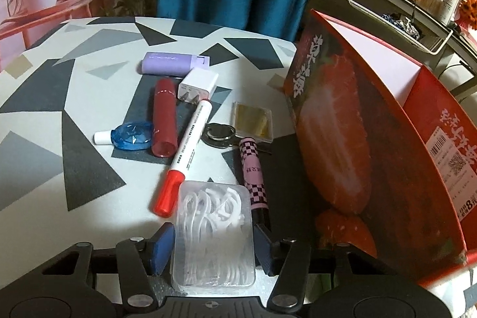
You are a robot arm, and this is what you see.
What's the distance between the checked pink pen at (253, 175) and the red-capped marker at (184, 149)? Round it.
about 6cm
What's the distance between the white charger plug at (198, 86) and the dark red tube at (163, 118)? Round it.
about 6cm
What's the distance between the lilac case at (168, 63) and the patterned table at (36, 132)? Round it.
about 18cm
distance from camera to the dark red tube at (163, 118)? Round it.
about 22cm
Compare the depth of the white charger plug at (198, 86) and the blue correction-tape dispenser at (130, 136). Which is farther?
the white charger plug
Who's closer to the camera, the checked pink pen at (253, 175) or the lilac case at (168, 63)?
the checked pink pen
